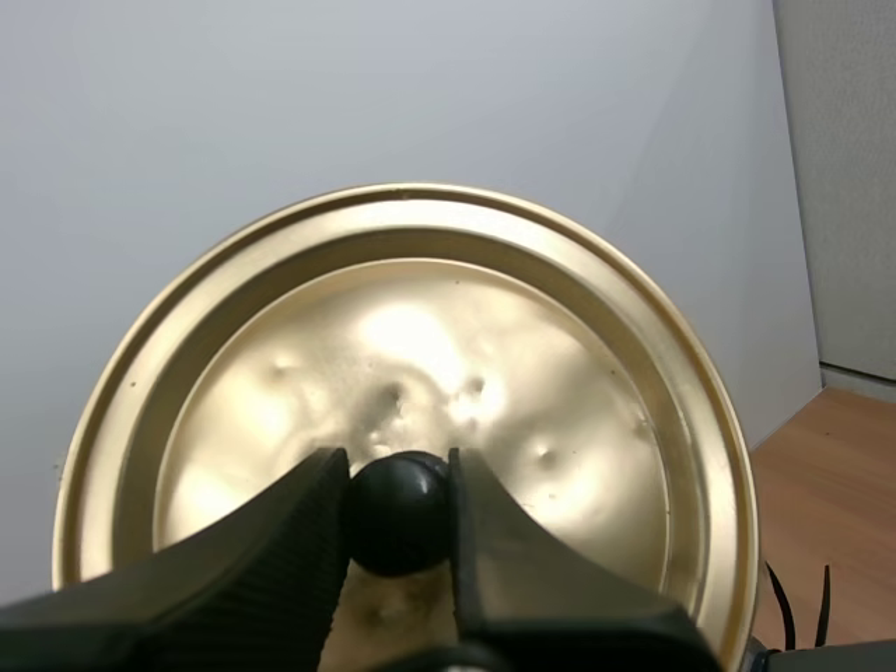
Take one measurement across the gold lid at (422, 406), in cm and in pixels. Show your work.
Real span ≈ 16.1 cm
Endpoints: (107, 368), (744, 446)
Span in pixels = √((744 - 107)² + (446 - 368)²) = 642 px
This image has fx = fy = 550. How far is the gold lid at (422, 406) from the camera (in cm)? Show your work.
Depth = focal length × real span / span in pixels = 550 × 16.1 / 642 = 13.8 cm
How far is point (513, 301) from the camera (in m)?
0.15
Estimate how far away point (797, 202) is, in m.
0.69
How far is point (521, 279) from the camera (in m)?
0.15
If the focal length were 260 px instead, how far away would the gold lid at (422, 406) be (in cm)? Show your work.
Depth = focal length × real span / span in pixels = 260 × 16.1 / 642 = 6.5 cm
